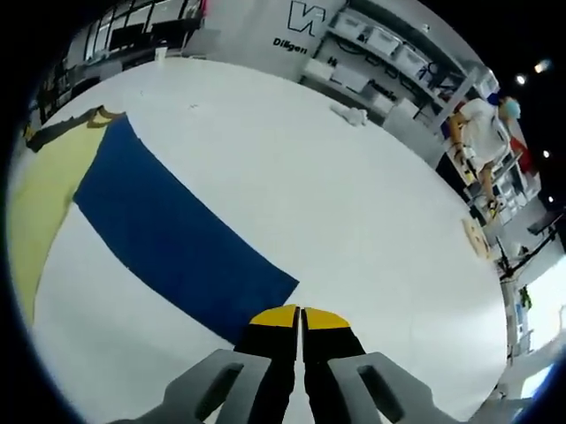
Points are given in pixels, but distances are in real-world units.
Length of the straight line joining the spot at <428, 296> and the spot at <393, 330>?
4.9 in.
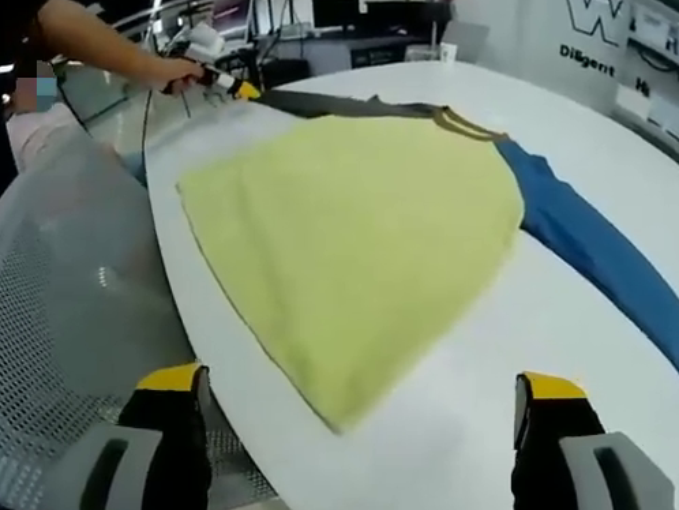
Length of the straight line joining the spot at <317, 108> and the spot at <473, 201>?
14.2 in.
